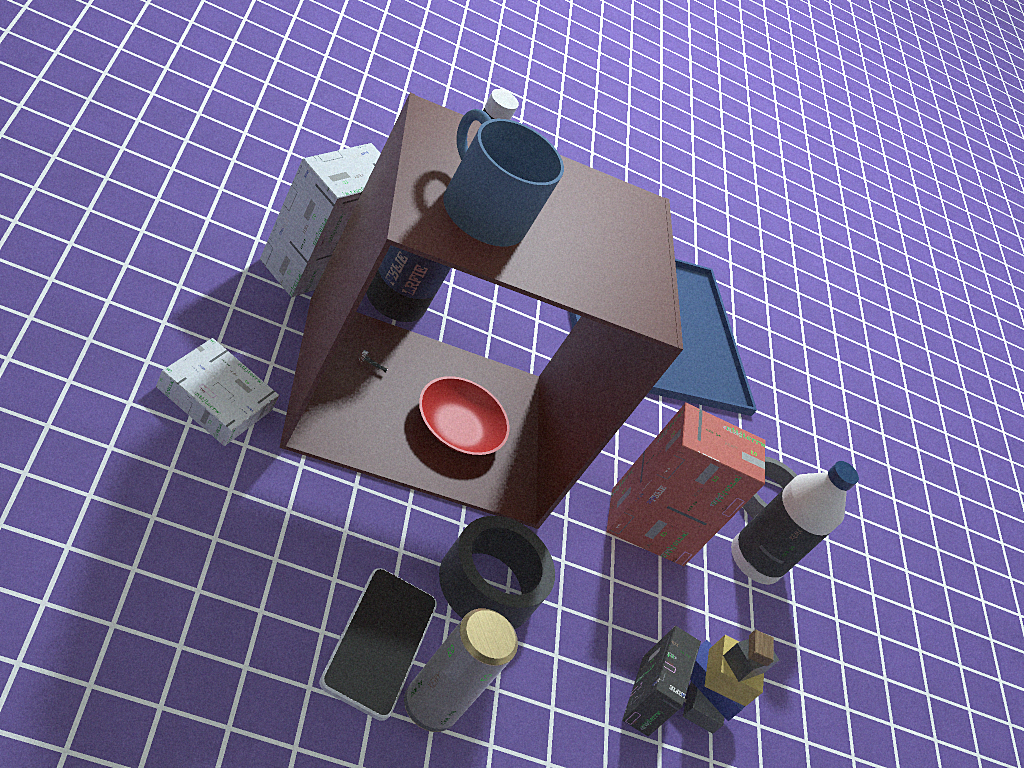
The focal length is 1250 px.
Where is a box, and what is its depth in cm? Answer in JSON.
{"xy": [217, 391], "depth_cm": 122.3}
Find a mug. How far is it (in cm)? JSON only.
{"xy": [495, 191], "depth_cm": 106.7}
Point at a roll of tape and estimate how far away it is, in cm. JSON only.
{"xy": [509, 551], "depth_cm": 126.6}
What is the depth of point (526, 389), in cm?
145.2
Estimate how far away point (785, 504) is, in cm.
136.3
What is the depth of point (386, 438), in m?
1.31
